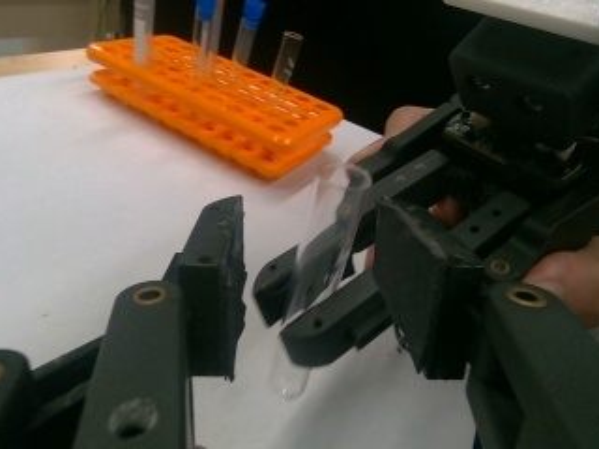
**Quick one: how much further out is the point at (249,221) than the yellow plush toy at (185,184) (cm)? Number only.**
not found

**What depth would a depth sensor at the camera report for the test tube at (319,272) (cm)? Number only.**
13.3

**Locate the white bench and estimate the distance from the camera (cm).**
(14,188), 26.5cm

